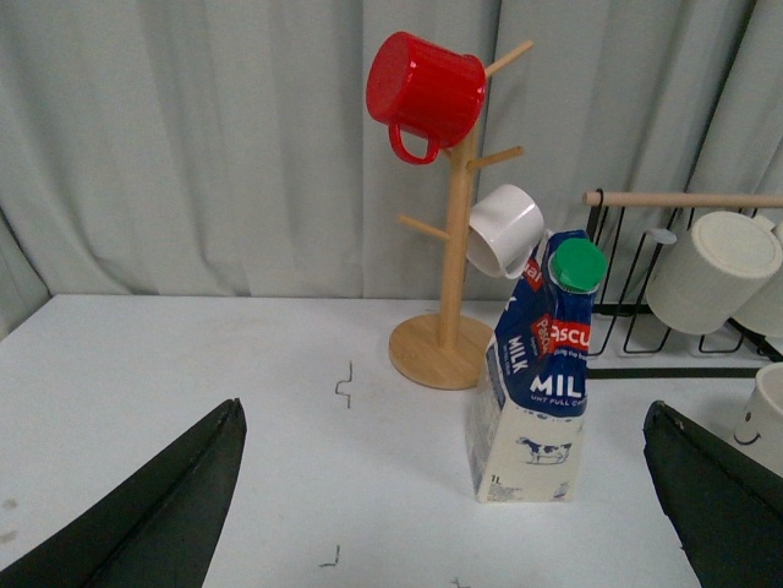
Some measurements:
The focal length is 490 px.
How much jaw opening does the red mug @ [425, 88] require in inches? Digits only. 3.4
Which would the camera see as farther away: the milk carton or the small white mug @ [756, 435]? small white mug
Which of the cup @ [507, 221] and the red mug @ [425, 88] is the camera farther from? cup
